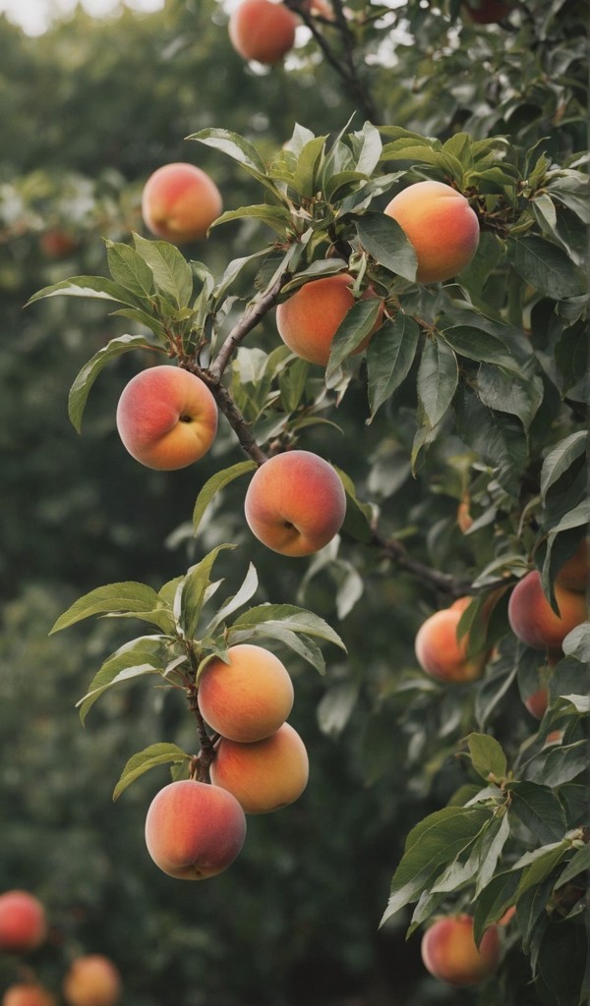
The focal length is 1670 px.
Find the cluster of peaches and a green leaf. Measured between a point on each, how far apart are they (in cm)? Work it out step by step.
Cluster of peaches: pixel (234, 767), depth ≈ 110.5 cm
Green leaf: pixel (390, 359), depth ≈ 107.0 cm
Difference in the image plane ≈ 28.8 cm
Depth difference = 110.5 − 107.0 = 3.5 cm
Distance = √(difference in the image plane² + depth difference²) = √(28.8² + 3.5²) = 29.0 cm
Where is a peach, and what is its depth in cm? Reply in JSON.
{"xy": [320, 317], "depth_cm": 110.5}
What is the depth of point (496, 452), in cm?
113.4
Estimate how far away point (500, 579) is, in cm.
135.6
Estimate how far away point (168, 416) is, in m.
1.104
